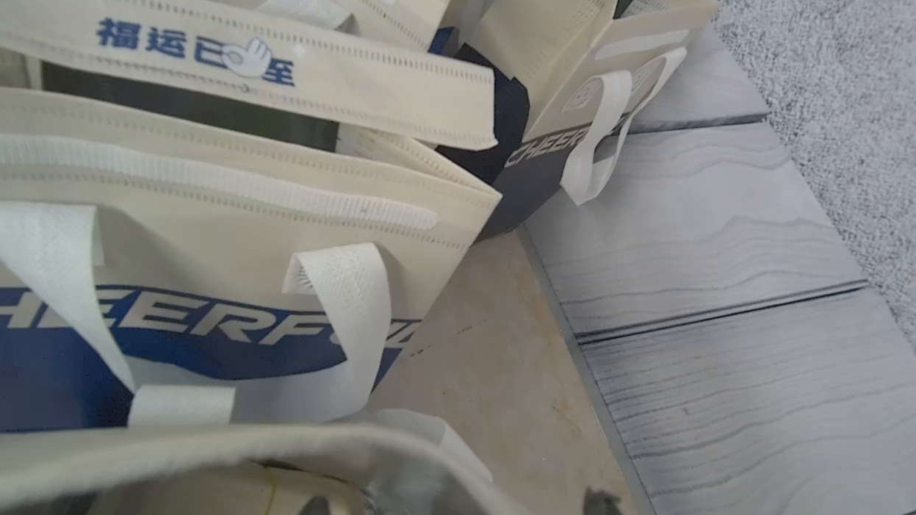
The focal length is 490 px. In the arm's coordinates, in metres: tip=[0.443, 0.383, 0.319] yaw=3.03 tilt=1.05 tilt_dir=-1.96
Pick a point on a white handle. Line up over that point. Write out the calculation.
White handle: at (585, 175)
Where the gripper would land: (408, 511)
Error right in the image ≈ 0.145 m
Error up in the image ≈ 0.189 m
Image right, in the arm's axes = (cos(yaw), sin(yaw)) = (cos(3.03), sin(3.03)) = (-0.994, 0.111)
Image up, in the arm's axes = (-sin(yaw), cos(yaw)) = (-0.111, -0.994)
Move = error right * image right + error up * image up = 0.145 * (-0.994, 0.111) + 0.189 * (-0.111, -0.994) = (-0.165, -0.172) m
New position = tip + move = (0.443, 0.383) + (-0.165, -0.172) = (0.278, 0.211) m
Length of the move = sqrt((-0.165)^2 + (-0.172)^2) = 0.238 m
Lined up already (within 0.02 m)? 0.238 >= 0.02, so no
